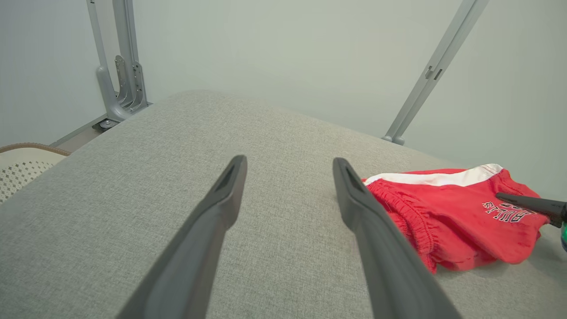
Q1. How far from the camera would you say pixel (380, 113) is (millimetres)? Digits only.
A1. 721

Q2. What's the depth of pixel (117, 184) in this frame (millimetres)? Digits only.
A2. 238

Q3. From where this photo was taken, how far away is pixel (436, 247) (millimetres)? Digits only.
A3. 201

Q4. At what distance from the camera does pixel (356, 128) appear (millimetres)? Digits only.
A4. 764

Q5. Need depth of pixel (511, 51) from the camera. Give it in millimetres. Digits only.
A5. 565

